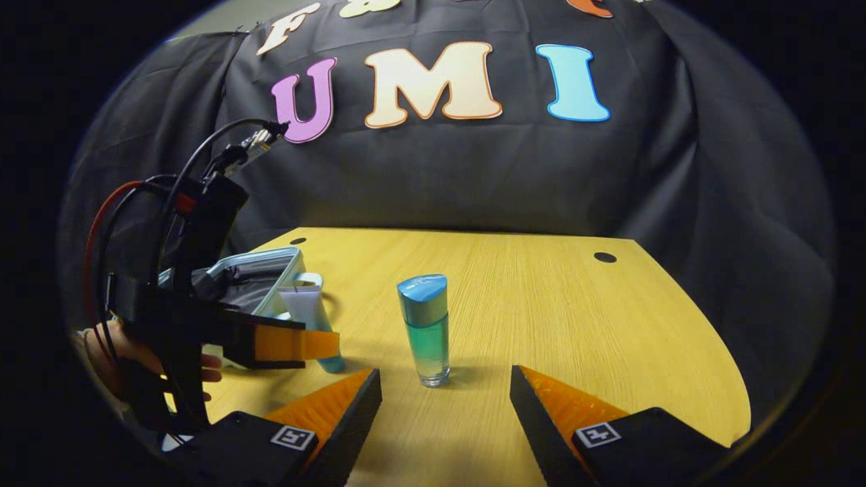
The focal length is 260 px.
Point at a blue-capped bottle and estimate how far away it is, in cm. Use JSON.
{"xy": [422, 289], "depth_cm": 21.5}
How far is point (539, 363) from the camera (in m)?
0.297
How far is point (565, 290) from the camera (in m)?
0.444
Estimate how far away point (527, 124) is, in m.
0.565
